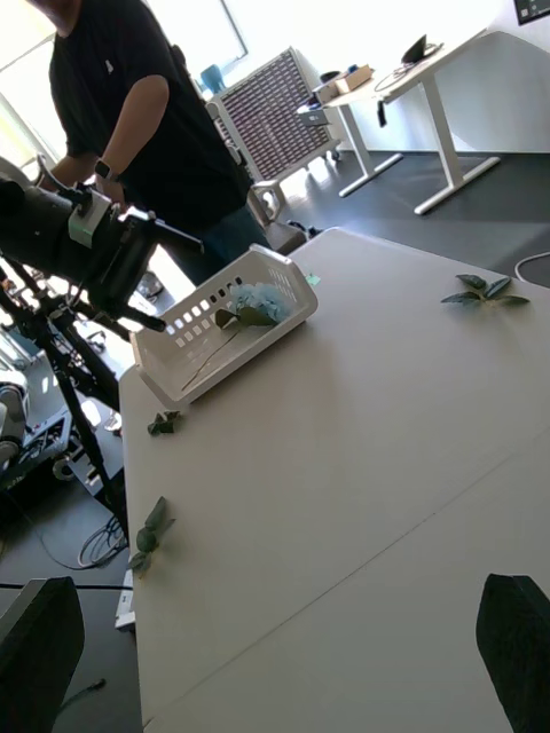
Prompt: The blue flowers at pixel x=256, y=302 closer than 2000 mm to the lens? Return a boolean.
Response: true

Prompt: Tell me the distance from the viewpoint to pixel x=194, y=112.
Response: roughly 1293 mm

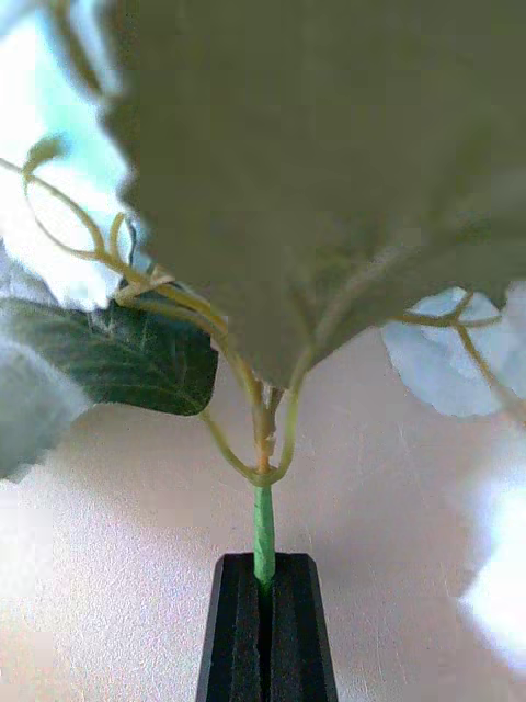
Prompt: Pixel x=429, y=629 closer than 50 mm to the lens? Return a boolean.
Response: false

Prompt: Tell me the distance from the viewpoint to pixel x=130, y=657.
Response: roughly 108 mm

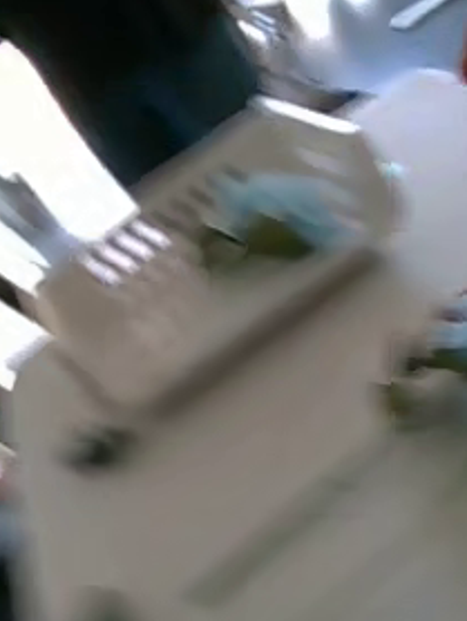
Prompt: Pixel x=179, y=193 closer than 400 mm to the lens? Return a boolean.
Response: false

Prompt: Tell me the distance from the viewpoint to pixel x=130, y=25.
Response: roughly 1407 mm

